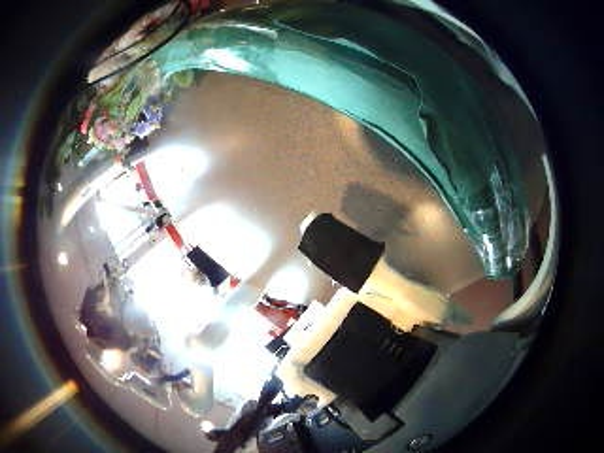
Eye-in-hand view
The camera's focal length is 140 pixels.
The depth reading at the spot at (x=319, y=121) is 6.5cm.
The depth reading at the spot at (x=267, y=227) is 14.1cm.
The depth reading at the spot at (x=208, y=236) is 27.8cm.
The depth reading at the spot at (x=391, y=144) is 5.4cm.
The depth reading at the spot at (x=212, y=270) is 95.4cm.
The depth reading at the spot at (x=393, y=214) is 7.2cm.
